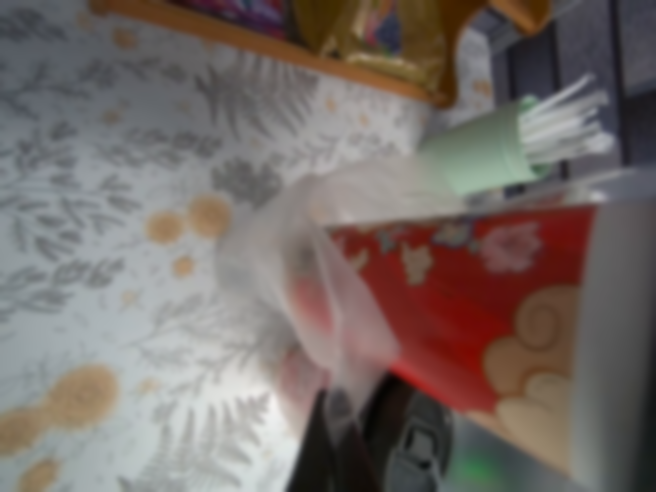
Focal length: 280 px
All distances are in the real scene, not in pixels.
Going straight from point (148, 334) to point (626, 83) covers eight hundred thirty-eight millimetres.
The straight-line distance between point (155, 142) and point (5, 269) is one hundred forty-two millimetres.
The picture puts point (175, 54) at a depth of two hundred sixty-eight millimetres.
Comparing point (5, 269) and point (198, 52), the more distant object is point (198, 52).
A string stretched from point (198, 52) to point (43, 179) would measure one hundred seventy-six millimetres.
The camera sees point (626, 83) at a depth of five hundred ten millimetres.
